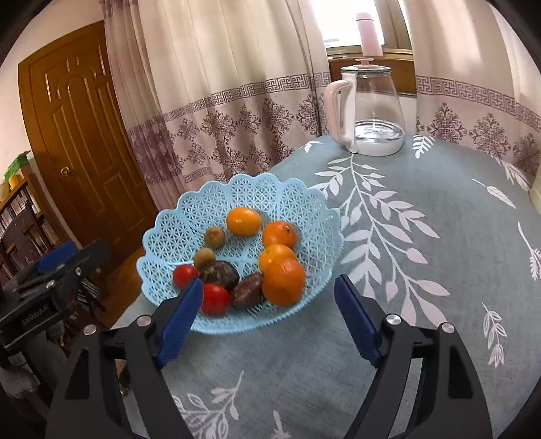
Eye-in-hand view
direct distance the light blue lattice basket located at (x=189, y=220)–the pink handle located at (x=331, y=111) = 30.8 cm
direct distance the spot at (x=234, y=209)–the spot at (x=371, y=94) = 34.9 cm
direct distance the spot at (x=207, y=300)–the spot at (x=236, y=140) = 73.7 cm
